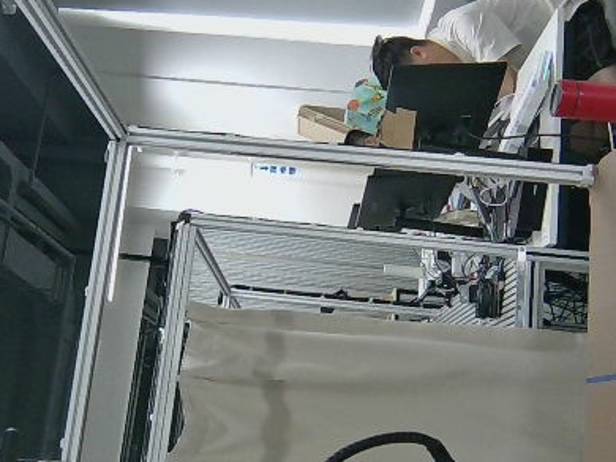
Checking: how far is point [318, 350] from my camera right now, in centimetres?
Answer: about 194.3 centimetres
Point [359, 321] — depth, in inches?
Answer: about 77.5 inches
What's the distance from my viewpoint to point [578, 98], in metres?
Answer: about 1.285 metres
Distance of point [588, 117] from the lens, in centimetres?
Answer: about 130.6 centimetres
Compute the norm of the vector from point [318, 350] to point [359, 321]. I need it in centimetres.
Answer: about 13.5 centimetres
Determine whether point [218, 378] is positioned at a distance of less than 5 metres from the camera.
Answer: yes
